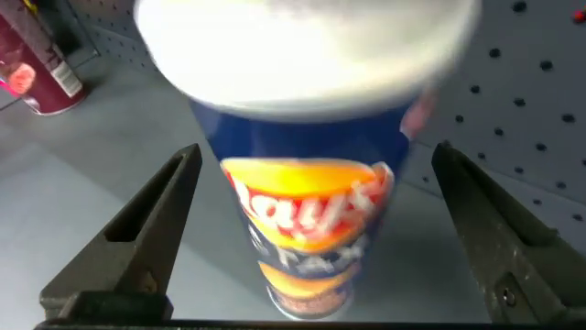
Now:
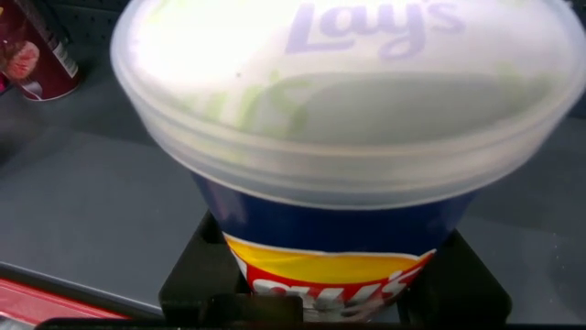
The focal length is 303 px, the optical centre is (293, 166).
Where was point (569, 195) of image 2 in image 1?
out of view
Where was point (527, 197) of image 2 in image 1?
out of view
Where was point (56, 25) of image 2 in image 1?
[86, 38]
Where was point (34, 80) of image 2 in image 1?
[32, 96]
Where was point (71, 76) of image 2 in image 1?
[70, 95]
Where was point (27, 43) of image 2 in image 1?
[23, 65]
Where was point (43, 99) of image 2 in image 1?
[42, 113]
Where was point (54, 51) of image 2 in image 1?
[52, 72]
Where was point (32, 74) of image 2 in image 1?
[29, 91]
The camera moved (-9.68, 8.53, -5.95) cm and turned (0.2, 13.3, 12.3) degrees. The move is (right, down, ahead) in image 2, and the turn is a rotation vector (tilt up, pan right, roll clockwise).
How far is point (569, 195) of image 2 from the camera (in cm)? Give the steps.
Match in image 1: out of view, so can't triangulate
Estimated depth ≈ 27.8 cm
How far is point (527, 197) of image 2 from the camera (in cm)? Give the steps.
Match in image 1: out of view, so can't triangulate
Estimated depth ≈ 27.5 cm
